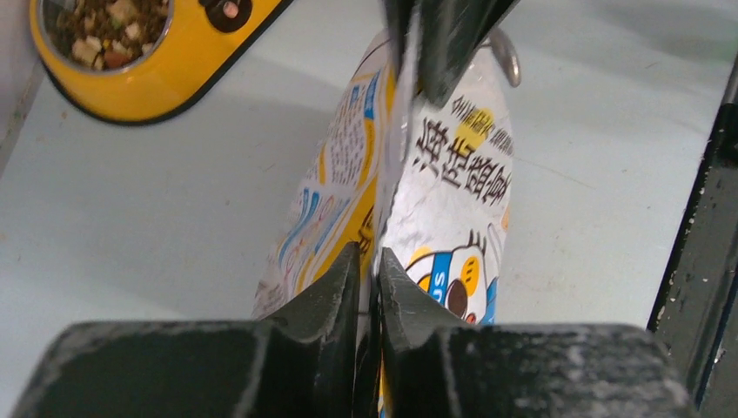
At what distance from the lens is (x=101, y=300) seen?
1.305ft

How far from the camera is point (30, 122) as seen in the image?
414 mm

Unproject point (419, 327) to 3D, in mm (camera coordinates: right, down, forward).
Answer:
(9, 23, 72)

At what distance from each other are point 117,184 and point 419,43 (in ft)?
1.335

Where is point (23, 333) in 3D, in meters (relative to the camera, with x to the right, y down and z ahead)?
(-0.373, 0.132, 0.398)

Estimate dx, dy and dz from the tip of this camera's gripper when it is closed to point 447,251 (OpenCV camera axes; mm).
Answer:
(40, 3, 37)

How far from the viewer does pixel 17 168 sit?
411 millimetres

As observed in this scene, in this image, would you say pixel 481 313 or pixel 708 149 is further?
pixel 708 149

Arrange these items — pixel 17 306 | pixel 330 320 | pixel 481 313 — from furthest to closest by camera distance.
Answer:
1. pixel 17 306
2. pixel 481 313
3. pixel 330 320

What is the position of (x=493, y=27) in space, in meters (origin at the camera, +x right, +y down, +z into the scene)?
(0.045, -0.067, 0.137)

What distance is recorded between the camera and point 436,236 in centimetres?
17.8

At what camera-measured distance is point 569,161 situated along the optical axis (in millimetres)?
393

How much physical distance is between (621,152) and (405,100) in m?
0.364

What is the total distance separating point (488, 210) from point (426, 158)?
2.76 inches

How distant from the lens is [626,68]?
39.7cm

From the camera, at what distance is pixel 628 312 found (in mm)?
382

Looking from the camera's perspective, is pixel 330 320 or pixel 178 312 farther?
pixel 178 312

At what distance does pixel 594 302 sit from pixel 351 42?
377mm

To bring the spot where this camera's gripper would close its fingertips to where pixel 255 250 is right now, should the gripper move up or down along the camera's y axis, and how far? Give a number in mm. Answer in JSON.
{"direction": "down", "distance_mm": 25}

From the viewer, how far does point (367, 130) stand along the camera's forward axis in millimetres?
192

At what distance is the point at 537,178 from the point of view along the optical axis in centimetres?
39.3

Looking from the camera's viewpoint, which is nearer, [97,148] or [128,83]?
[128,83]

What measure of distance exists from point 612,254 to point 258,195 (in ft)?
1.236

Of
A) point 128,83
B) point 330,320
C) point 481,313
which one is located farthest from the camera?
point 128,83

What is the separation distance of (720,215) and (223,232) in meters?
0.519

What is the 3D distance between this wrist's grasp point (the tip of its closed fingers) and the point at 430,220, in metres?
0.040

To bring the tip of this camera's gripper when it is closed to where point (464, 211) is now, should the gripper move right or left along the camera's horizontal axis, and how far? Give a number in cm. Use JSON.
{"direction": "right", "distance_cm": 5.1}
